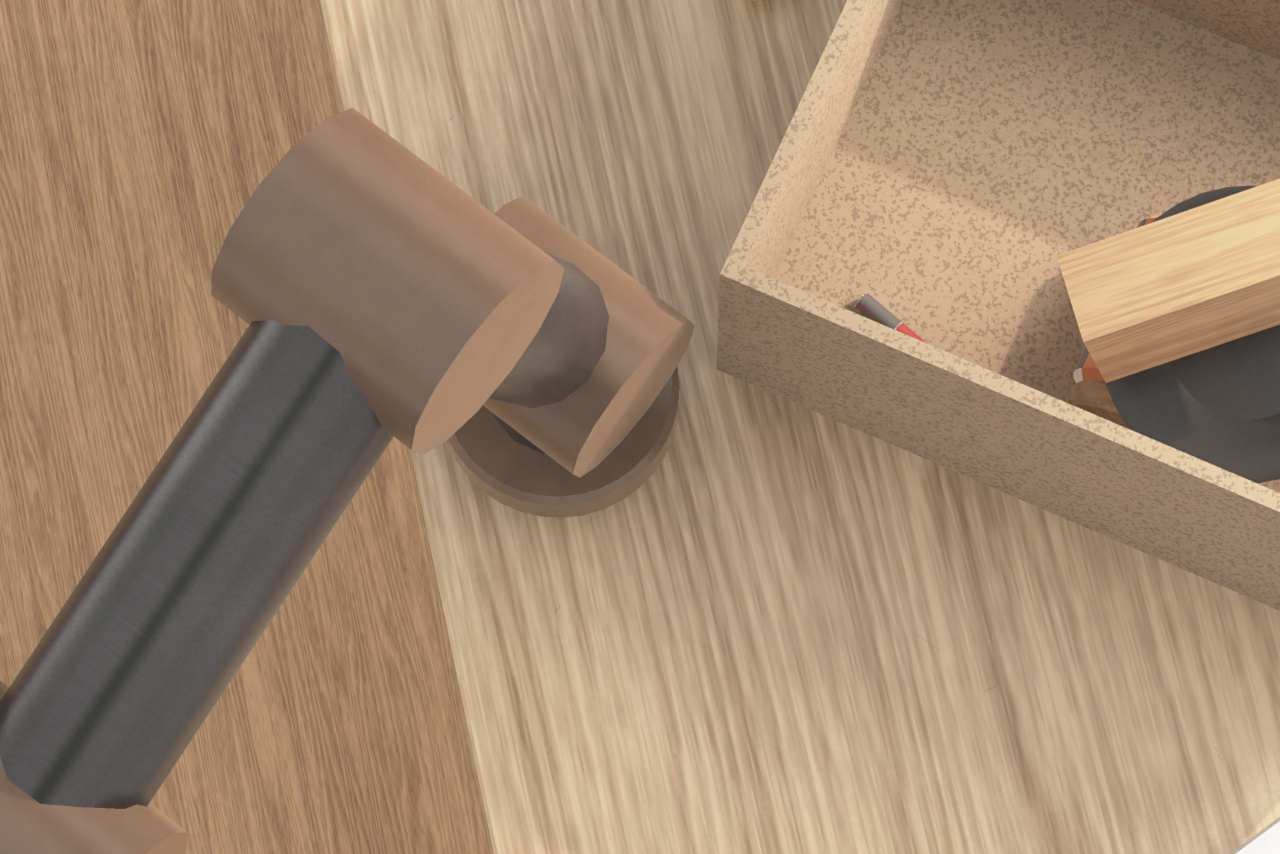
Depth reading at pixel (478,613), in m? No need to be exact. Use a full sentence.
The distance from the camera to pixel (478,613) comes out to 1.8m.

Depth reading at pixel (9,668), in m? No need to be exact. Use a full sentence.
The distance from the camera to pixel (9,668) comes out to 2.5m.

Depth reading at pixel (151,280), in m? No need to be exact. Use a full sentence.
The distance from the camera to pixel (151,280) comes out to 2.6m.

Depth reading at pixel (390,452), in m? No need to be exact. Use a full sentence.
The distance from the camera to pixel (390,452) comes out to 2.5m.

